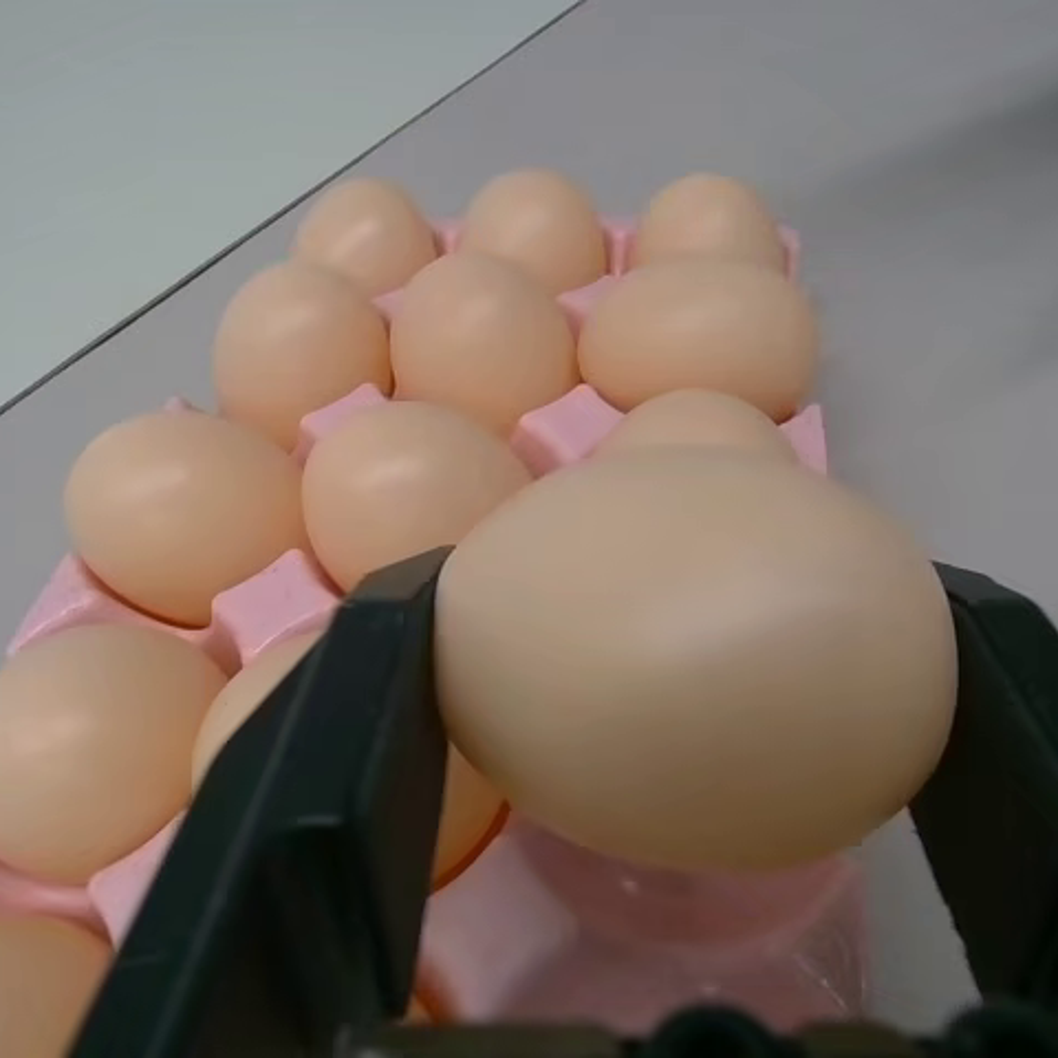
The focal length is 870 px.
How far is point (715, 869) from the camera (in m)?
0.075
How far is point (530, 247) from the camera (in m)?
0.212
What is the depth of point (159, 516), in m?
0.149
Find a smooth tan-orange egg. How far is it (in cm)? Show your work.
Pixel: (73, 750)
Edge pixels: (37, 877), (117, 627)
Apparent size = √((117 − 37)² + (877 − 627)²) = 262 px
Real size ≈ 3.7 cm
Depth = focal length × real size / apparent size = 870 × 3.7 / 262 = 12.3 cm
